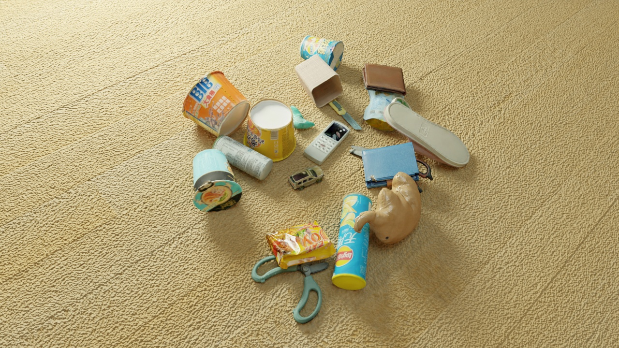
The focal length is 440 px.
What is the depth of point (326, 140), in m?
1.165
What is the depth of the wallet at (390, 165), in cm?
111.5
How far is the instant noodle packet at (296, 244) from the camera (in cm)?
96.9
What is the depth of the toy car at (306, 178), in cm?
109.5
